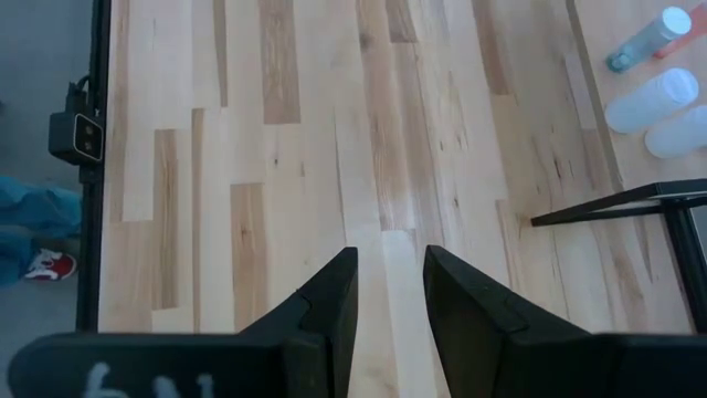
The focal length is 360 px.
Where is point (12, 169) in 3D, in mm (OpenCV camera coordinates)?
(-1158, -106, 1190)

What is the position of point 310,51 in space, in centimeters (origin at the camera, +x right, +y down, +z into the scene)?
(-6.4, -20.3, 48.6)

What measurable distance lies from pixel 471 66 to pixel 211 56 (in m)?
0.357

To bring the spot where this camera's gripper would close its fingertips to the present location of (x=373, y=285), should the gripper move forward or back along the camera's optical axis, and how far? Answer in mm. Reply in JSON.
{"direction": "forward", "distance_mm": 322}

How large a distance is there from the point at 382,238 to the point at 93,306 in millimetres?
331

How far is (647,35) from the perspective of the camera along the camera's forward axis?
315mm

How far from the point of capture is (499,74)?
516mm

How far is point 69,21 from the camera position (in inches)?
51.90

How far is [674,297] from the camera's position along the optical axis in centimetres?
47.5

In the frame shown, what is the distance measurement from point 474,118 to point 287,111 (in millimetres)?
254

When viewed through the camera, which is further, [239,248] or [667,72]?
[239,248]

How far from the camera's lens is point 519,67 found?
523 mm

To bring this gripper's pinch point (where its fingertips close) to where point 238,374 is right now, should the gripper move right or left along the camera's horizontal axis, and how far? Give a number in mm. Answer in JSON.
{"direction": "left", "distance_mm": 23}

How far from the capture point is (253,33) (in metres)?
0.481

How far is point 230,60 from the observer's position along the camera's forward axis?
0.468m

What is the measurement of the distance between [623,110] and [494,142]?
0.179m

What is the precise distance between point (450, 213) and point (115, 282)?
0.401 m

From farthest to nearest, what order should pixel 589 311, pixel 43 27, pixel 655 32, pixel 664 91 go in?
pixel 43 27, pixel 589 311, pixel 655 32, pixel 664 91

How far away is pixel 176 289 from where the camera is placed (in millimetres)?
402

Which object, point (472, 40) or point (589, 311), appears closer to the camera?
point (589, 311)

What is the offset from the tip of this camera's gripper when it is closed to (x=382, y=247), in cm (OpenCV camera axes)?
(1.9, 3.8, 33.3)

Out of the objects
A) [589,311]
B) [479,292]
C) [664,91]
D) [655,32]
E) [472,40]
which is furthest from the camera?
[472,40]

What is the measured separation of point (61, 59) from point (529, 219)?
1626 millimetres

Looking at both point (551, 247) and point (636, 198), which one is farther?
point (551, 247)

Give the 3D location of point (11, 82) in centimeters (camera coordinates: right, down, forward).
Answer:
(-121.4, -41.6, 124.5)

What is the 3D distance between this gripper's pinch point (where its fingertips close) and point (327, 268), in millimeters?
27

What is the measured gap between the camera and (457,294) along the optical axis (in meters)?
0.079
